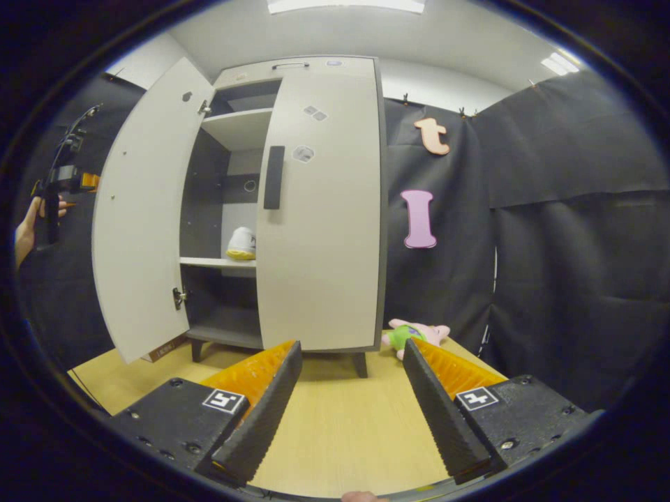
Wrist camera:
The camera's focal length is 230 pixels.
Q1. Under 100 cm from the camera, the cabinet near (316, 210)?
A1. Yes.

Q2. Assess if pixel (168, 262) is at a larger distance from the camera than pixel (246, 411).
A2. Yes.

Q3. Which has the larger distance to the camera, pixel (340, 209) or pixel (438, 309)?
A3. Pixel (438, 309).

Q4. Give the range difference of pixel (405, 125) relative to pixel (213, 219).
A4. ~37.5 cm.

